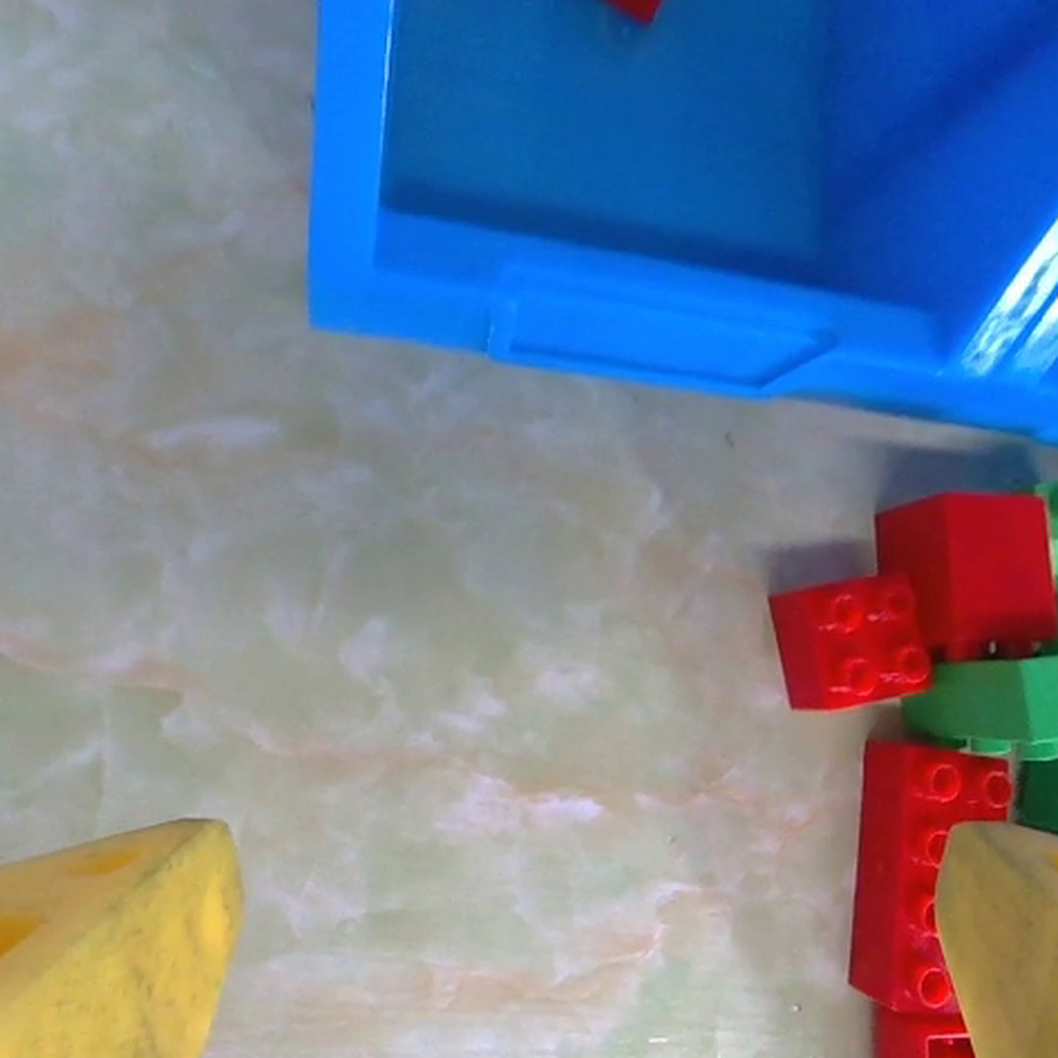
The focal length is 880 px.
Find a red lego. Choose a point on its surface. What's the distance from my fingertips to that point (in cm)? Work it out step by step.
Where the fingertips would meet: at (587, 811), depth ≈ 9.5 cm
Red lego: at (848, 638), depth ≈ 22.2 cm
Forward = object depth - fingertip depth = 22.2 - 9.5 = 12.7 cm
Right of the fingertips ≈ 6.8 cm
Down from the fingertips ≈ -0.4 cm
Straight-line distance = √(forward² + right² + down²) = √(12.7² + 6.8² + (-0.4)²) = 14.4 cm
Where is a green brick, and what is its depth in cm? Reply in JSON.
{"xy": [1036, 705], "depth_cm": 20.1}
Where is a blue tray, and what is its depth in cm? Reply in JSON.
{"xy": [868, 202], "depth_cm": 23.8}
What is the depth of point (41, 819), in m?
0.19
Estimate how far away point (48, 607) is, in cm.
19.3
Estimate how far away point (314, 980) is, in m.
0.20
